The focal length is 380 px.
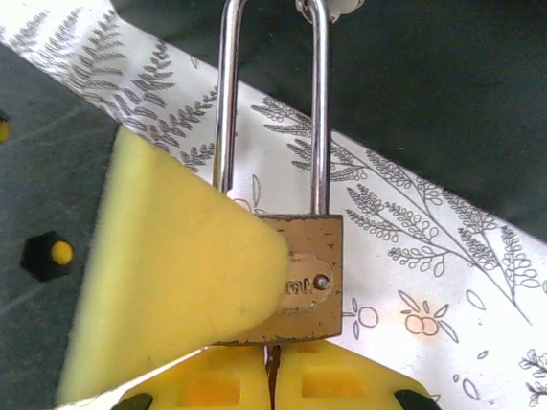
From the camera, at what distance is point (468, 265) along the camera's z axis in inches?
4.34

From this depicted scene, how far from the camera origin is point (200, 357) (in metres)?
0.075

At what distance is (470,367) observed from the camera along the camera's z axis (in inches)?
3.91

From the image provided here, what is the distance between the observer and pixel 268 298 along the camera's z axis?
67 millimetres

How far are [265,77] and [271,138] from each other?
0.072 ft

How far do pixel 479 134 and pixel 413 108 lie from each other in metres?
0.018

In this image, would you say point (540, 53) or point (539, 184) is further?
point (539, 184)

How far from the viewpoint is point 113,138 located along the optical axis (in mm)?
44

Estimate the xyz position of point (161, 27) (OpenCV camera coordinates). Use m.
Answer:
(-0.046, -0.073, 0.153)

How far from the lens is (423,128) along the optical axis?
10.8 cm

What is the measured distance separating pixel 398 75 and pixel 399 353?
0.075 meters

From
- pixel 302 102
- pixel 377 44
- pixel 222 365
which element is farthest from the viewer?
pixel 302 102

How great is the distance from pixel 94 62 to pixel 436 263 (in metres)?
0.157

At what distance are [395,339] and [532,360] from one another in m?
0.035

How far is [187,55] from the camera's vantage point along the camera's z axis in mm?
157

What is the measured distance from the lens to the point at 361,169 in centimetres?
12.7

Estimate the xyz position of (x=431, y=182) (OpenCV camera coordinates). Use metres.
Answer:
(0.052, -0.007, 0.122)

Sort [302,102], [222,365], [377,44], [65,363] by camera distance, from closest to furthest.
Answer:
[65,363]
[222,365]
[377,44]
[302,102]

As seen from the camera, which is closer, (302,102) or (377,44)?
(377,44)

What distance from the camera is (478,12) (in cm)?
7.5

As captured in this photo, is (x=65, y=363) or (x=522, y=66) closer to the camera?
(x=65, y=363)

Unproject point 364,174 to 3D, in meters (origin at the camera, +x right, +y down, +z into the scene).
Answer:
(0.030, -0.010, 0.126)

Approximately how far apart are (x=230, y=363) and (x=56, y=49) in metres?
0.164
